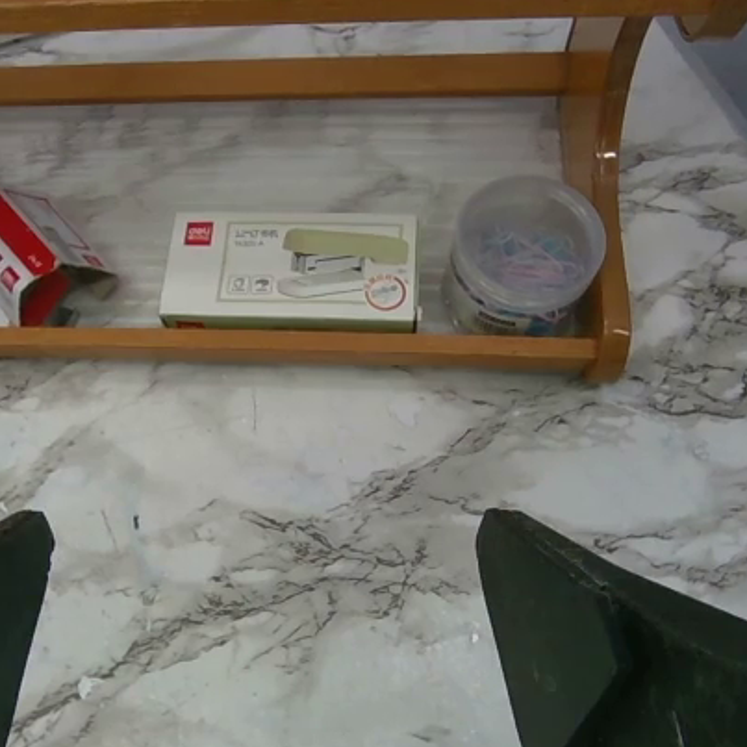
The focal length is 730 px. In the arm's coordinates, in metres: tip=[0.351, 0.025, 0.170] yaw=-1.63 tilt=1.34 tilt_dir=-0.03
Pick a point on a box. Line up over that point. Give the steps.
Box: pixel (245, 269)
Where the gripper would land: (323, 654)
Error right in the picture: about -0.025 m
Error up in the picture: about 0.157 m
Picture right, in the arm's axes = (cos(yaw), sin(yaw)) = (cos(-1.63), sin(-1.63)) = (-0.059, -0.998)
Picture up, in the arm's axes = (-sin(yaw), cos(yaw)) = (0.998, -0.059)
Move = error right * picture right + error up * picture up = -0.025 * (-0.059, -0.998) + 0.157 * (0.998, -0.059) = (0.158, 0.016) m
Target = tip + move = (0.351, 0.025) + (0.158, 0.016) = (0.509, 0.041) m
Distance to move = sqrt(0.158^2 + 0.016^2) = 0.159 m
Lined up to begin with (within 0.02 m)? 0.159 >= 0.02, so no
